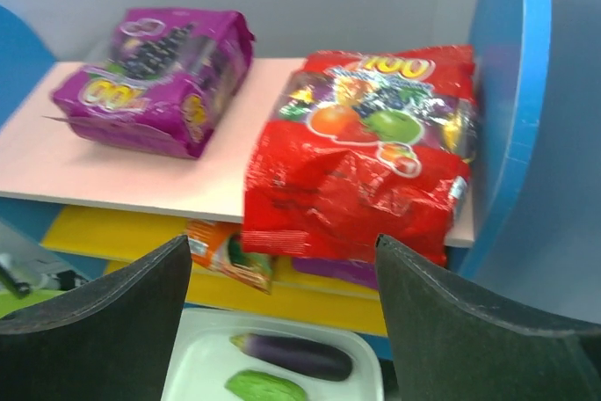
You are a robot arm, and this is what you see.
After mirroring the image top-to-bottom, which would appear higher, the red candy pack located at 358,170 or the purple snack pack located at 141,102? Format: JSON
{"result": "the red candy pack"}
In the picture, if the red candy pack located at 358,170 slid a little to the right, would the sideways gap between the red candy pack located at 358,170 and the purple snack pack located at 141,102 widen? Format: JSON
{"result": "yes"}
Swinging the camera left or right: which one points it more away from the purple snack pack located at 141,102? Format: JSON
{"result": "right"}
